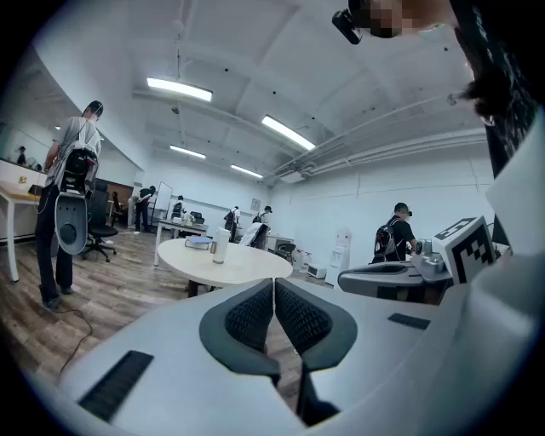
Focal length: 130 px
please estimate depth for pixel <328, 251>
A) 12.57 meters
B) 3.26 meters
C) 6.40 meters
B
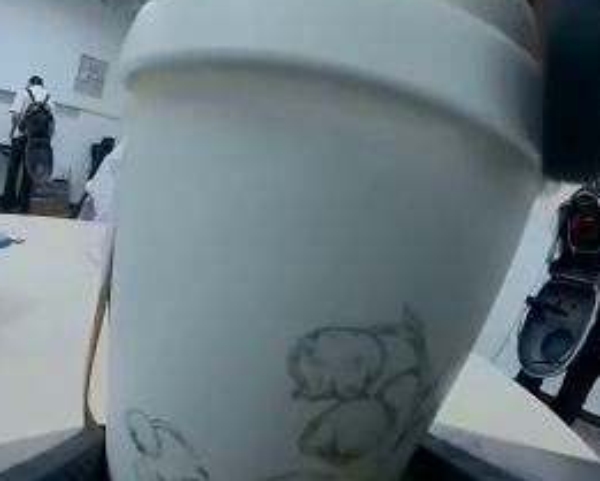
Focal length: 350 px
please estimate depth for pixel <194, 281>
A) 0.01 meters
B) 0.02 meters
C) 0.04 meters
C
